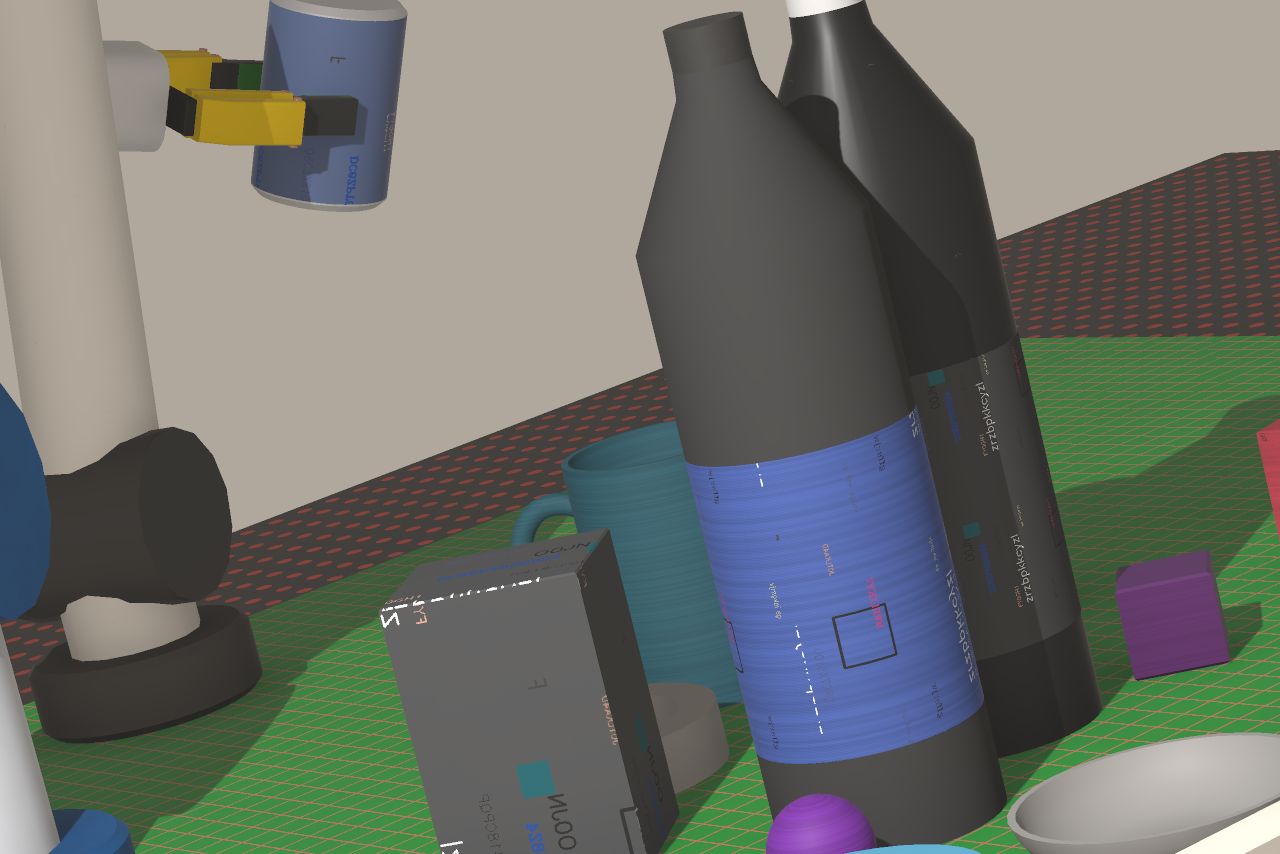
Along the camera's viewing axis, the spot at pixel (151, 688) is 2.09 meters out.
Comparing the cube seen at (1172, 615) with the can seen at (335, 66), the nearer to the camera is the cube.
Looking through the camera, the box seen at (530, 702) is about 1.67 meters away.
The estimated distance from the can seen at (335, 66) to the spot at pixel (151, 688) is 0.41 meters.
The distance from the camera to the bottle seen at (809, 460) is 1.60 meters.
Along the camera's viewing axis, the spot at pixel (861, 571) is 1.61 meters out.
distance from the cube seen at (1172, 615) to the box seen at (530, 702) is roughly 0.27 meters
